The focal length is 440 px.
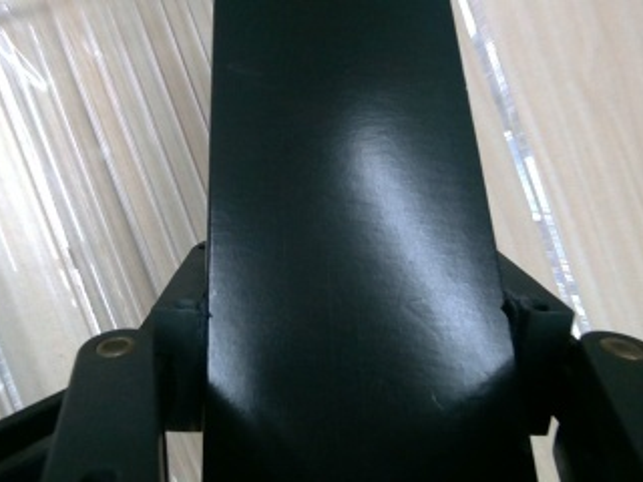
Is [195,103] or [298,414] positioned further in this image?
[195,103]

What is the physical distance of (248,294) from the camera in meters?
0.076

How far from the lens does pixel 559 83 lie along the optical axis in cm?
23.1

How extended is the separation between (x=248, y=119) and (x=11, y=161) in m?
0.136

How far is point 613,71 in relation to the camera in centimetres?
24.0

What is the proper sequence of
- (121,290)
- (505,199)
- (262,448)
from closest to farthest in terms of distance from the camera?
(262,448) → (121,290) → (505,199)

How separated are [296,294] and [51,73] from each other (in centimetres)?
16.2

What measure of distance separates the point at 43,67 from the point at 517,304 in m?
0.192

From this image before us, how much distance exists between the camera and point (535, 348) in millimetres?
77

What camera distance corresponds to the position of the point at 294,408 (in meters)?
0.071

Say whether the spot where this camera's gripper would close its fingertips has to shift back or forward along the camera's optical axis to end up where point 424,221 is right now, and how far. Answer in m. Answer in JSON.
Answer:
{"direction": "back", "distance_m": 0.030}

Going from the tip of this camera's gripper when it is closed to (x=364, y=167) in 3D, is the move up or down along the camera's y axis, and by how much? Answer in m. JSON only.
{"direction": "up", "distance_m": 0.023}

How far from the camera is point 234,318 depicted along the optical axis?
0.075 metres

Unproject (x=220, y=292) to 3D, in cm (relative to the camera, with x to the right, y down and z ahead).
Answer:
(-1.8, 0.9, 7.6)

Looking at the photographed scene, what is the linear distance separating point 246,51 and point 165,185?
0.104 metres

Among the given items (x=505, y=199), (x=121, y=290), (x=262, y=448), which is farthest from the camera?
(x=505, y=199)

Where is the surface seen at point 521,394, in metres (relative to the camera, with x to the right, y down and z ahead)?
(0.033, 0.026, 0.074)

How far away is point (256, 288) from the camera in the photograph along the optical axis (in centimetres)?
7.6

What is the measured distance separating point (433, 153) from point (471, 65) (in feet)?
0.519

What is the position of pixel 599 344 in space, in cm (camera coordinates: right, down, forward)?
(4.5, 1.7, 7.2)

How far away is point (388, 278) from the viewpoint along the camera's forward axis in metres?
0.078

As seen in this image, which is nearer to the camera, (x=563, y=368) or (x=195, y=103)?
(x=563, y=368)

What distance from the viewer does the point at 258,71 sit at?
0.089 metres

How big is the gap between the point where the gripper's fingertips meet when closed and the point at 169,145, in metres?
0.108

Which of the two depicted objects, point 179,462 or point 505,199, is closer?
point 179,462

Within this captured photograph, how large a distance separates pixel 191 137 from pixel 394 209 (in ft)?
0.420

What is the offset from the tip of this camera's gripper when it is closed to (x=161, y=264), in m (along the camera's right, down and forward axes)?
(-0.070, 0.001, 0.066)
